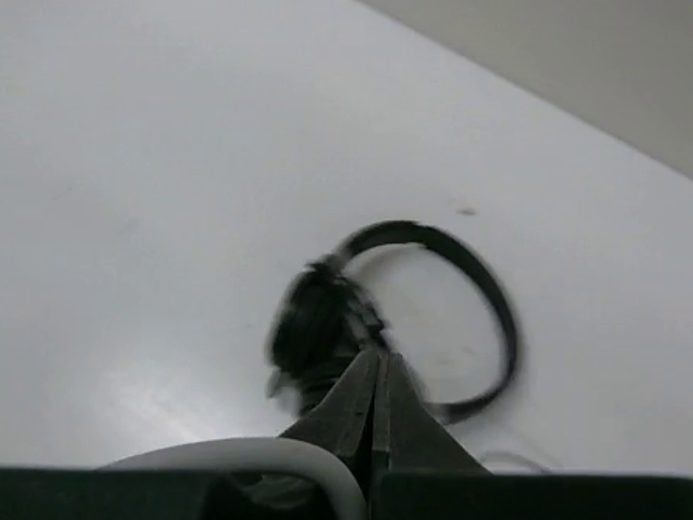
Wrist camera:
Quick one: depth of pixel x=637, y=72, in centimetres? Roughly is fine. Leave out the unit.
46
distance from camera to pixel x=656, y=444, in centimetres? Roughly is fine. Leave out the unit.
39
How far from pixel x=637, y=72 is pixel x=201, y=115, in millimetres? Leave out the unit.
363
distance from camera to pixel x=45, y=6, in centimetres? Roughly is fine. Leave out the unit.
62
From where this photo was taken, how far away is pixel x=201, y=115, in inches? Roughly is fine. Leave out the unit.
22
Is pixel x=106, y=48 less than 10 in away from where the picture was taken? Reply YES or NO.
NO
